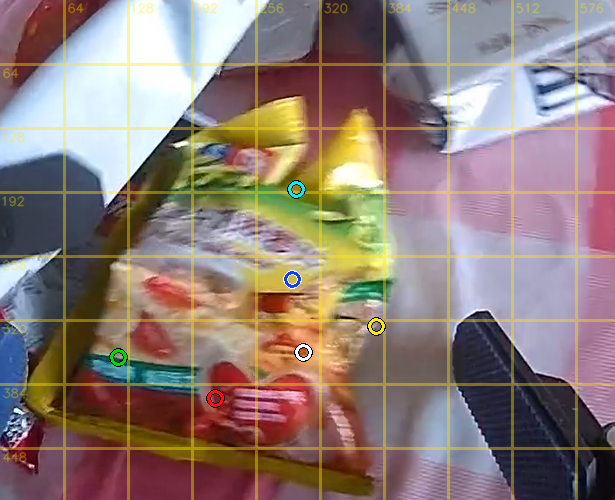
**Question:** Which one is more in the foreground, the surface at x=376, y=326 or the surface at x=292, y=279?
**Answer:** Pretty sure it's the surface at x=292, y=279.

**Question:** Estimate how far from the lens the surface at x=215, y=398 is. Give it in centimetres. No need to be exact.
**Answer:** Roughly 10cm from the viewpoint.

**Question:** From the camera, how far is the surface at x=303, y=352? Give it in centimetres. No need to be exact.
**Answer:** Maybe 11cm.

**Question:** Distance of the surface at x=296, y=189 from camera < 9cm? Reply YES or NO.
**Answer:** NO

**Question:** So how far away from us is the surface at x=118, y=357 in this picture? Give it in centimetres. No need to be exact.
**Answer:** I'd say 11cm.

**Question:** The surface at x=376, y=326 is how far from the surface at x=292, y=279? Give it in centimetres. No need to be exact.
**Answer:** I'd say 4cm.

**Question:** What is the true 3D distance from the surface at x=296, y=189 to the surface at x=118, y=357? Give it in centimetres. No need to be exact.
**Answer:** Close to 5cm.

